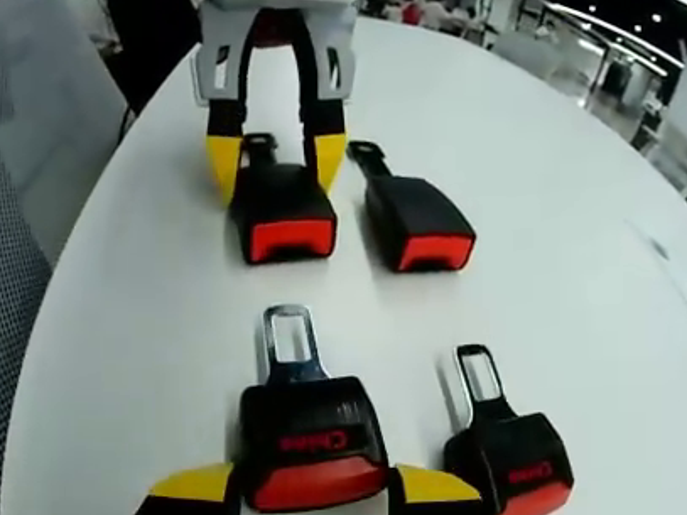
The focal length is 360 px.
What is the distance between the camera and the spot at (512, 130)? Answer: Roughly 47.2 centimeters.
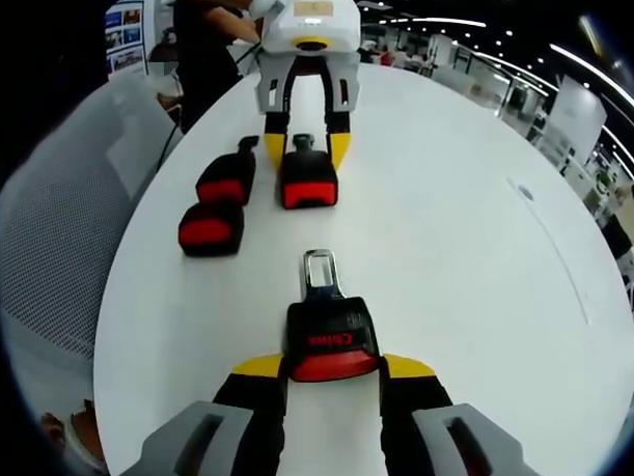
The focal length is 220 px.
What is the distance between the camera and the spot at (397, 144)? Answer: Roughly 30.5 centimeters.
